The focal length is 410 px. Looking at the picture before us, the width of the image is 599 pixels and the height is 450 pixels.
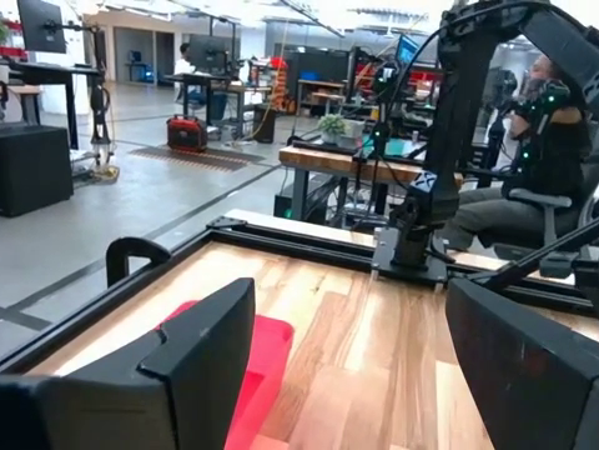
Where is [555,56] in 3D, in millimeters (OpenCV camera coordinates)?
(321, -210, 484)

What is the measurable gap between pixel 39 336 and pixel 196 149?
513.7cm

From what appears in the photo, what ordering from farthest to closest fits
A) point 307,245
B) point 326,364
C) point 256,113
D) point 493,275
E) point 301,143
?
point 256,113, point 301,143, point 307,245, point 493,275, point 326,364

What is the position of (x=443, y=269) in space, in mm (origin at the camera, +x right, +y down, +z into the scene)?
(251, 77, 688)

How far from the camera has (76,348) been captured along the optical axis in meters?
0.47

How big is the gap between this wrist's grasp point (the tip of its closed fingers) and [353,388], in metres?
0.38

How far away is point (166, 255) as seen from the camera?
2.128 ft

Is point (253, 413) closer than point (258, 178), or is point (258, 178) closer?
point (253, 413)

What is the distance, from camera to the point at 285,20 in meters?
4.86

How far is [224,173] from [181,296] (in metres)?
4.19

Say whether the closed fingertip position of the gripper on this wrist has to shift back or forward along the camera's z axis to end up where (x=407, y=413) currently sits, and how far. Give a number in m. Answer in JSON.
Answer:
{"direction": "forward", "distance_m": 0.306}

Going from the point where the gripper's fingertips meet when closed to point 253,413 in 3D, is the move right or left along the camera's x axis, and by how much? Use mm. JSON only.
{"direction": "left", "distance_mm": 55}

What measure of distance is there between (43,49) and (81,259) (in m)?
2.30

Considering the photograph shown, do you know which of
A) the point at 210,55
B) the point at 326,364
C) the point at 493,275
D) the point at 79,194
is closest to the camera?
the point at 326,364

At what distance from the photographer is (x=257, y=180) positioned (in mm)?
4509

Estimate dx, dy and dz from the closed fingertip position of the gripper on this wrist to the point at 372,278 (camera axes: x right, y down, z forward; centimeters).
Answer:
(11.1, 7.2, 58.7)

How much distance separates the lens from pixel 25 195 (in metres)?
3.10

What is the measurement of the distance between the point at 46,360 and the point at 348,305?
38.4 cm

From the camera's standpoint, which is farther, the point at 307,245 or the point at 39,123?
the point at 39,123

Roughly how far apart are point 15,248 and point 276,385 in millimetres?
2795

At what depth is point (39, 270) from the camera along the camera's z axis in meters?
2.35

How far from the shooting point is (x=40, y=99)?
377.5cm

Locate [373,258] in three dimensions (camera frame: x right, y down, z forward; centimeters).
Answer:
(13.5, 6.0, 72.2)

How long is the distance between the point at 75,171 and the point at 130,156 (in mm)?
1144

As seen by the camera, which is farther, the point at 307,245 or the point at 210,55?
the point at 210,55

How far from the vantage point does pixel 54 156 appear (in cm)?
328.1

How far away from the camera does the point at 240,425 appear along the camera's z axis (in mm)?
325
